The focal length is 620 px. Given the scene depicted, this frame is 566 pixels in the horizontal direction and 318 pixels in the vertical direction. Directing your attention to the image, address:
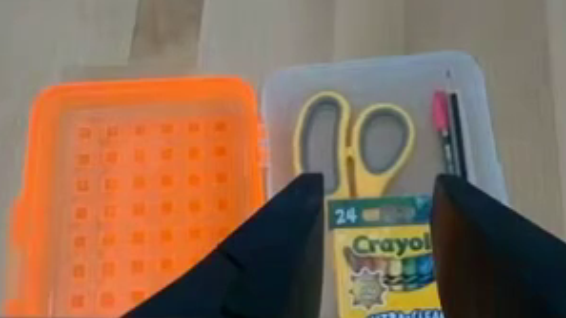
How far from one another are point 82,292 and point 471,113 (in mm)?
251

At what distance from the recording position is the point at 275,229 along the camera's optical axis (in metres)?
0.083

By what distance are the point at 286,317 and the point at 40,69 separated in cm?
40.7

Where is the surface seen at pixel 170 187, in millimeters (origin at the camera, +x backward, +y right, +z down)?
(-389, -69, 17)

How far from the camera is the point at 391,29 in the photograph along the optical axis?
40.5cm

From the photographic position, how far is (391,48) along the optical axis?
40.2cm

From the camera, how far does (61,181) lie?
38.9cm

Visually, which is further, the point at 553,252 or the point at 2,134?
the point at 2,134

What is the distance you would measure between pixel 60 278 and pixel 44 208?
4.2 cm

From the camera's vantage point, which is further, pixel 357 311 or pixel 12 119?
pixel 12 119

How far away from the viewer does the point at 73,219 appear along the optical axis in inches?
15.10

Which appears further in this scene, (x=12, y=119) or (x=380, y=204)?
(x=12, y=119)

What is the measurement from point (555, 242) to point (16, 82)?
0.421 meters

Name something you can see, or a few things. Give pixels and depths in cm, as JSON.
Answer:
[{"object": "yellow-green crayon box", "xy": [389, 311], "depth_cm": 32.4}]

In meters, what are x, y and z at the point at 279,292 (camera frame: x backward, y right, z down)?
(-0.067, 0.000, 0.014)

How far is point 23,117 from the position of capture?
0.425 metres

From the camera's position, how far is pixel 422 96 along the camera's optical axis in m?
0.378

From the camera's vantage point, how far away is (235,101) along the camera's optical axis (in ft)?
1.284
